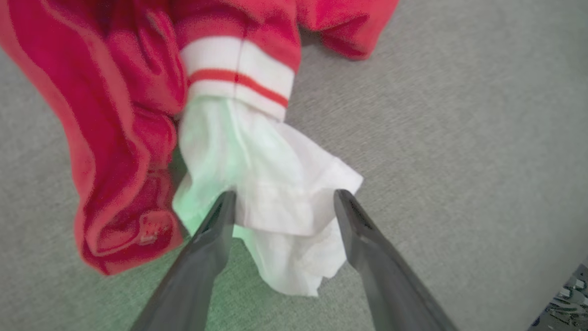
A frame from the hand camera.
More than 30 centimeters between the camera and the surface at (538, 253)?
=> No.
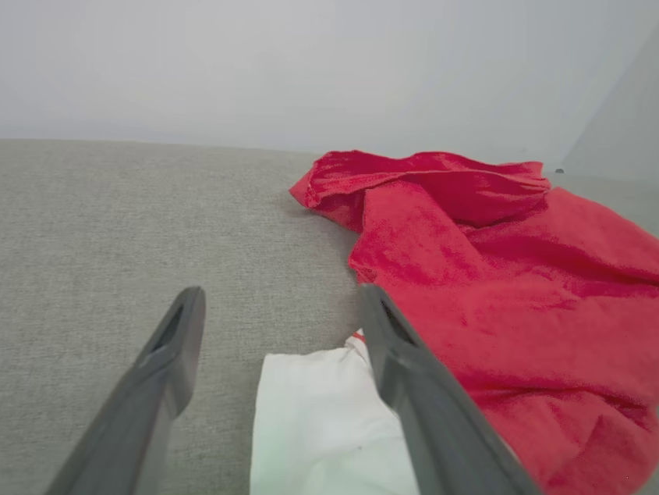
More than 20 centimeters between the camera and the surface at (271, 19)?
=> Yes.
